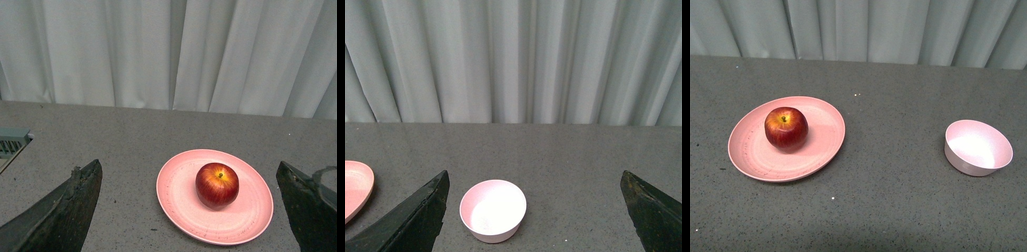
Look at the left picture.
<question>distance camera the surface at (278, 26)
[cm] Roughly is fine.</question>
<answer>Maybe 57 cm.</answer>
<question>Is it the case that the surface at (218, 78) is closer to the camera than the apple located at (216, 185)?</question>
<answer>no</answer>
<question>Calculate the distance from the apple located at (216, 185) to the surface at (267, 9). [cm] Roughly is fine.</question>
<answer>Estimated: 50 cm.</answer>
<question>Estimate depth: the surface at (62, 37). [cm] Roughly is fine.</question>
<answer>That's 61 cm.</answer>
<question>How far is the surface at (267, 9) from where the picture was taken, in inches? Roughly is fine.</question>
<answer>About 22 in from the camera.</answer>
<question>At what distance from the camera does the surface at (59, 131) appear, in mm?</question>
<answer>It's about 595 mm away.</answer>
